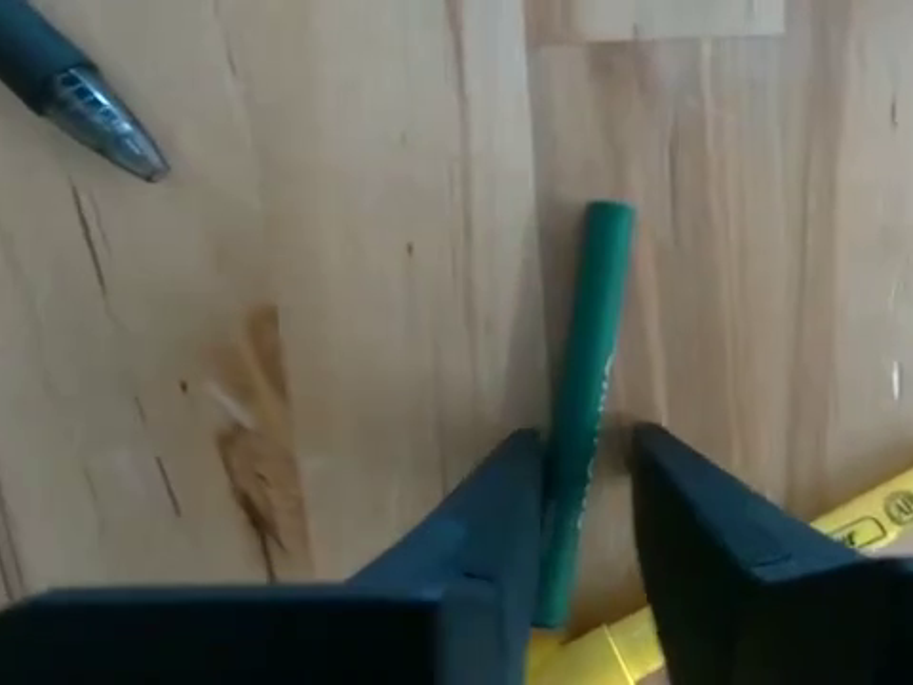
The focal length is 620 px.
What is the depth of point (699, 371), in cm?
10.3
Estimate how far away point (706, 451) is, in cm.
10.5
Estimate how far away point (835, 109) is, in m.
0.099
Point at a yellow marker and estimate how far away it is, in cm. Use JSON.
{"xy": [891, 512], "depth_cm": 10.8}
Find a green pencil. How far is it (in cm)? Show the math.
Location: (596, 303)
Opposite edges: (543, 627), (613, 203)
Span in pixels = sqrt((613 - 543)^2 + (627 - 203)^2) = 430 px
True span: about 7.0 cm
Depth = focal length * true span / span in pixels = 620 * 7.0 / 430 = 10.1 cm
